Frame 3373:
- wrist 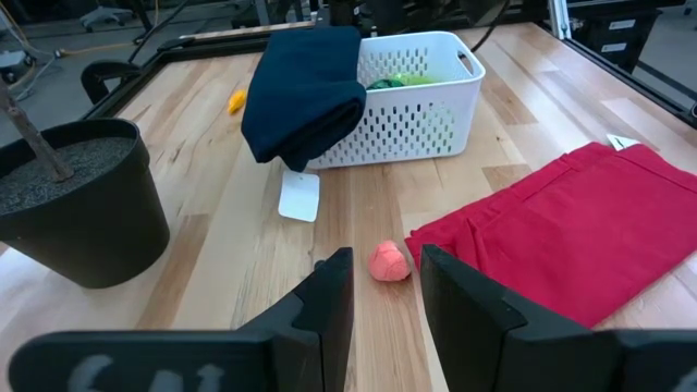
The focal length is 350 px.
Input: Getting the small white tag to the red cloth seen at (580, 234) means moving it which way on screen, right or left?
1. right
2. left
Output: 1
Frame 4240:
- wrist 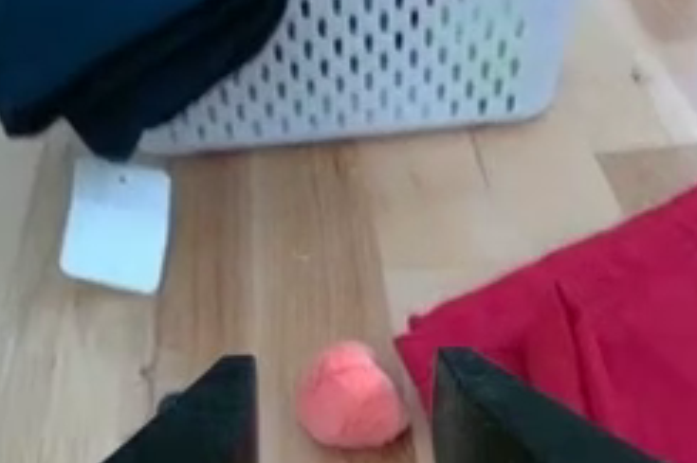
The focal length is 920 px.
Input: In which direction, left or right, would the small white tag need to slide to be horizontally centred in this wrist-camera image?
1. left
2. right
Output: 2
